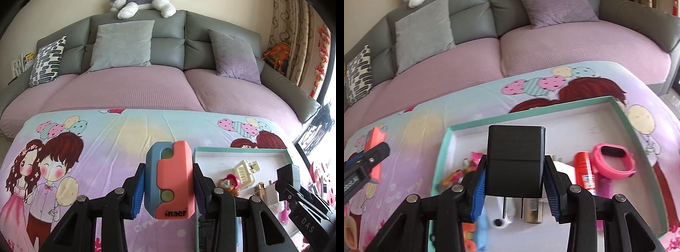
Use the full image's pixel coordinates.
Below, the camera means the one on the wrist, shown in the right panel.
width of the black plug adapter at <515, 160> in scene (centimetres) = 4
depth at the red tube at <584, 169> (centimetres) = 17
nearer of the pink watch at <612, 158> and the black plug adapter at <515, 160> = black plug adapter
